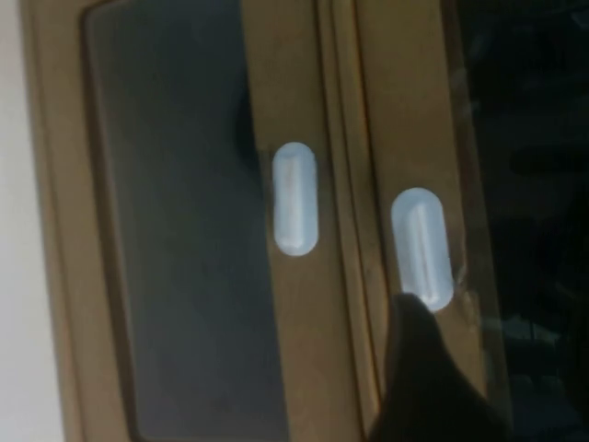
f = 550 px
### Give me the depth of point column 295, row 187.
Estimated at 7.6 inches.

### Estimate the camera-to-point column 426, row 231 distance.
I'd say 6.9 inches.

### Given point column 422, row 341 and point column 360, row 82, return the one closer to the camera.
That's point column 422, row 341.

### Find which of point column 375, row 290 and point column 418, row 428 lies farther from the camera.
It's point column 375, row 290.

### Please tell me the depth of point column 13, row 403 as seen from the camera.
Close to 8.8 inches.

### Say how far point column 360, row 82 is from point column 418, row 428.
About 5.6 inches apart.

